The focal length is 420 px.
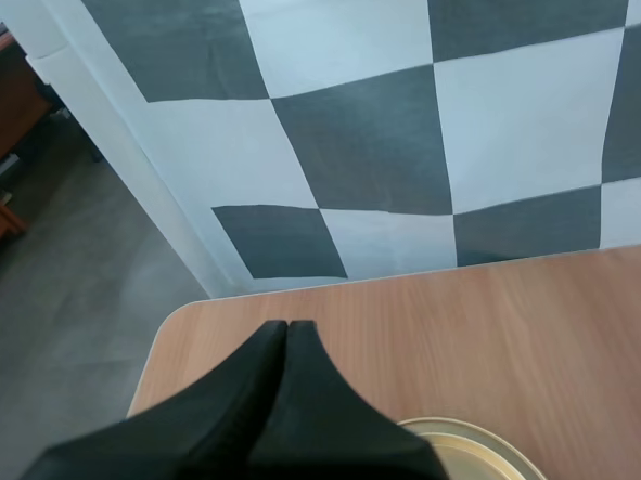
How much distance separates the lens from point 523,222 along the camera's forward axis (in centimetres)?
46.3

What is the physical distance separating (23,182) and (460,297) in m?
3.113

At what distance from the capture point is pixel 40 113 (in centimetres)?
272.5

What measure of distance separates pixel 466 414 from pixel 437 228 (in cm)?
20.1

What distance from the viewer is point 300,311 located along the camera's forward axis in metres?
0.521

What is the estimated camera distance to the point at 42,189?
2614mm

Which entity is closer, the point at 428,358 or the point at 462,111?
the point at 462,111

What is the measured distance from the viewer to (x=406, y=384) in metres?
0.421

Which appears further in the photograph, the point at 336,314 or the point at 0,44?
the point at 0,44

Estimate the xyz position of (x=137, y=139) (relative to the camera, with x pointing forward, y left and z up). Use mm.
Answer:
(505, 218, 120)

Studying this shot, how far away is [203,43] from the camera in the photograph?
15.65 inches

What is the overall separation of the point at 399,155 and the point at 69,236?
2.207 m

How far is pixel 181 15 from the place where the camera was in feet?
1.258

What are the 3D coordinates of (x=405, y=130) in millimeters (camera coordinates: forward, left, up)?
(419, -85, 110)

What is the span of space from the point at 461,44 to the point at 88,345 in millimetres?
1709

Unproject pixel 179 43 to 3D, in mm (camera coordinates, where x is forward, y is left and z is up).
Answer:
(403, 135, 188)

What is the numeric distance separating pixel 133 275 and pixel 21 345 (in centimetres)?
49.2

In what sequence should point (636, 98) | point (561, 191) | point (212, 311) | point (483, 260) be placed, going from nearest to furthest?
point (636, 98), point (561, 191), point (483, 260), point (212, 311)

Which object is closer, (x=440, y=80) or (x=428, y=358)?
(x=440, y=80)

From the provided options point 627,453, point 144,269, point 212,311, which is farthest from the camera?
point 144,269

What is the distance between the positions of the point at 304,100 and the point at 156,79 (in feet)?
0.515

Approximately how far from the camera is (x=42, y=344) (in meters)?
1.695

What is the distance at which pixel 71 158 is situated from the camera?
2.800m
